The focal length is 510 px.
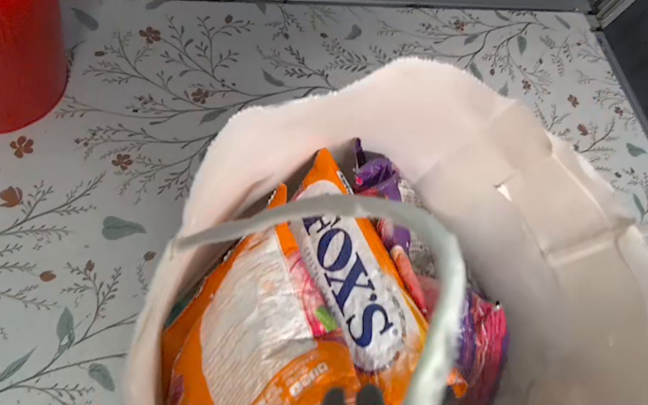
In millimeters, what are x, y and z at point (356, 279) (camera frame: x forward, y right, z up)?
(229, 15, -29)

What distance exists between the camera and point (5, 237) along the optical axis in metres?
0.396

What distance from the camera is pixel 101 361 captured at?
39.0 cm

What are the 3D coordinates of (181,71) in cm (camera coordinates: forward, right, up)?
(48.5, -13.4, 11.8)

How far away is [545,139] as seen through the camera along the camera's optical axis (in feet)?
0.735

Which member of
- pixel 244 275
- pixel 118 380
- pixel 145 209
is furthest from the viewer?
pixel 145 209

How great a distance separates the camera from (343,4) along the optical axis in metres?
0.575

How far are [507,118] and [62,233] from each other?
33.9 cm

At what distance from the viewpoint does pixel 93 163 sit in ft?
1.418

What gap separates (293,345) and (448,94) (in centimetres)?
12.0

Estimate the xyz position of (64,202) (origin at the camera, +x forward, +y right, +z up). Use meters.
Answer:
(0.416, -0.200, 0.003)

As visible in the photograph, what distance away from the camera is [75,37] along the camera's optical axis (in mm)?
464

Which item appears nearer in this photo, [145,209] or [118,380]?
[118,380]

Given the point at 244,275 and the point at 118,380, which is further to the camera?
the point at 118,380

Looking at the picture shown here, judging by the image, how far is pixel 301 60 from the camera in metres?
0.530

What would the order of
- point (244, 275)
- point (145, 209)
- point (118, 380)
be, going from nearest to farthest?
point (244, 275) < point (118, 380) < point (145, 209)

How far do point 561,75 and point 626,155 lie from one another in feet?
0.406

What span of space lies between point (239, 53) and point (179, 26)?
0.205 ft

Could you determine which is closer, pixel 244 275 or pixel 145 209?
pixel 244 275

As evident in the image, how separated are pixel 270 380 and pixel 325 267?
0.155 feet

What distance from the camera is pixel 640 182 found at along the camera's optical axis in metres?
0.623

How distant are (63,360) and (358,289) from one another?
0.257 m

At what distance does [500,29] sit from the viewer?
2.113 ft
